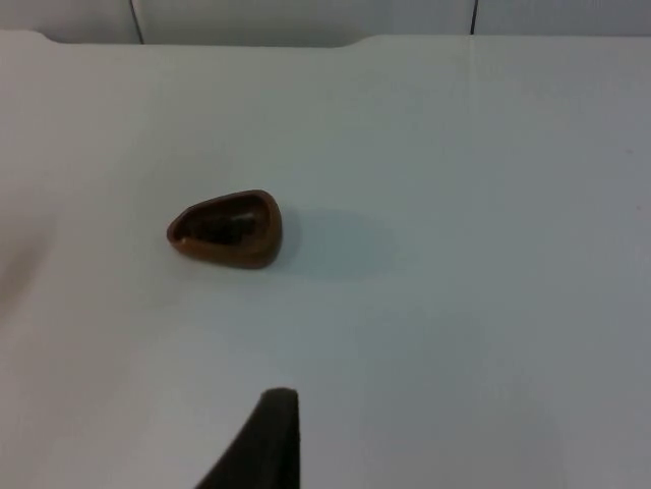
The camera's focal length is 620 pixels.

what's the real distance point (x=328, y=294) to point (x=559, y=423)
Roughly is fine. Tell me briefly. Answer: About 19 cm.
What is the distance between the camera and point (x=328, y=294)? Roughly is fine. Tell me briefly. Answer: Maybe 49 cm.
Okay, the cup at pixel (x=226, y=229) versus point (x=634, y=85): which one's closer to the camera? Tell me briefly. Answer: Going with the cup at pixel (x=226, y=229).
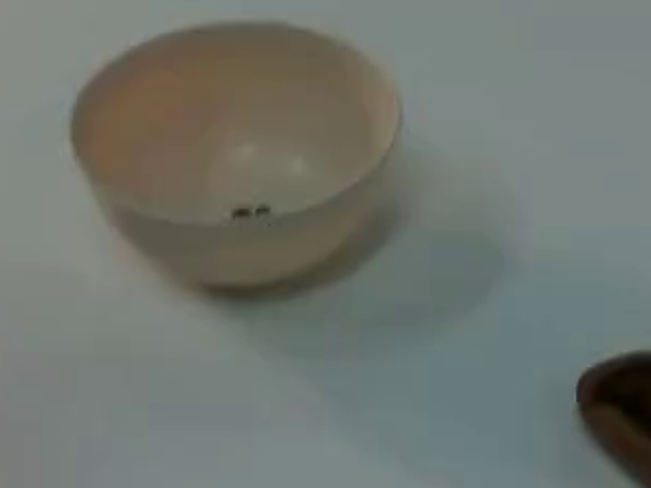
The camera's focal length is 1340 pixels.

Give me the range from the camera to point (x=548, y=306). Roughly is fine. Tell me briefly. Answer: Maybe 59 cm.
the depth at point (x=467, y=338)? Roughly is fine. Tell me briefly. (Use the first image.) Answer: 46 cm.
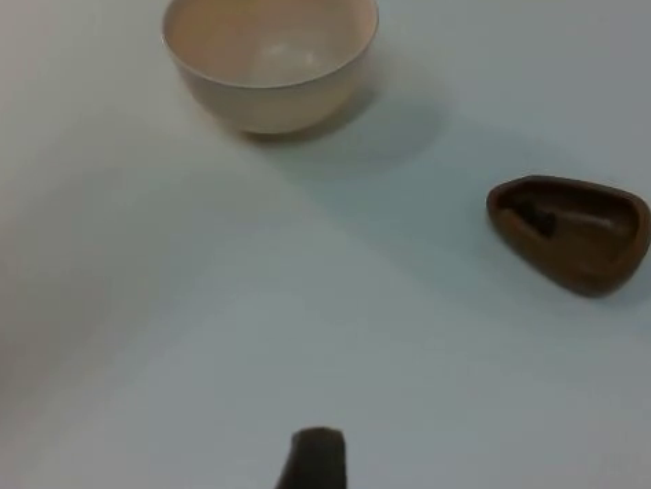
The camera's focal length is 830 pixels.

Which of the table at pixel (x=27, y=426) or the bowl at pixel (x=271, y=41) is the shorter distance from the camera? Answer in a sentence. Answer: The table is closest.
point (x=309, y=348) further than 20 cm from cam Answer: yes
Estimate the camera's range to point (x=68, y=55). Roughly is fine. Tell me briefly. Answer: Somewhere near 65 cm.
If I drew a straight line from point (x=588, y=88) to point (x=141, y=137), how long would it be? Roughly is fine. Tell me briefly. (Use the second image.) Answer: Looks like 24 cm.
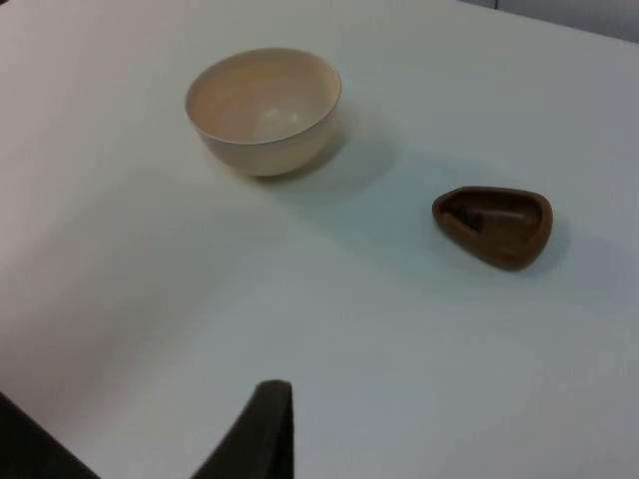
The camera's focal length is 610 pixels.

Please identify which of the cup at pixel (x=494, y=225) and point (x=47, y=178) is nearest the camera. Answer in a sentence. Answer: The cup at pixel (x=494, y=225) is closer.
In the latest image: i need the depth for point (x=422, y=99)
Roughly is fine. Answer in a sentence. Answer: I'd estimate 65 cm.
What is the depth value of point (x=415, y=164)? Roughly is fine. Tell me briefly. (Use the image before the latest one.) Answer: About 57 cm from the camera.
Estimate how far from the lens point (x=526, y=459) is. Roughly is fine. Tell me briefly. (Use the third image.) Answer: Roughly 42 cm from the viewpoint.
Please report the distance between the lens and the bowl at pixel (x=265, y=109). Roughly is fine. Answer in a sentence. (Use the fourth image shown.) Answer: The camera is 63 cm from the bowl at pixel (x=265, y=109).
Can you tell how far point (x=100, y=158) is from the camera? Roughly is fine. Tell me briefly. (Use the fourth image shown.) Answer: About 63 cm from the camera.
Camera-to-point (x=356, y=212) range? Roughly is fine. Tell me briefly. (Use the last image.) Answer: Close to 55 cm.
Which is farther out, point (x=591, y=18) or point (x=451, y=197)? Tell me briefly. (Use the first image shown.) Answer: Point (x=591, y=18).
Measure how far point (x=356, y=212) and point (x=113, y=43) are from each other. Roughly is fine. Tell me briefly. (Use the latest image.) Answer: Approximately 44 cm.
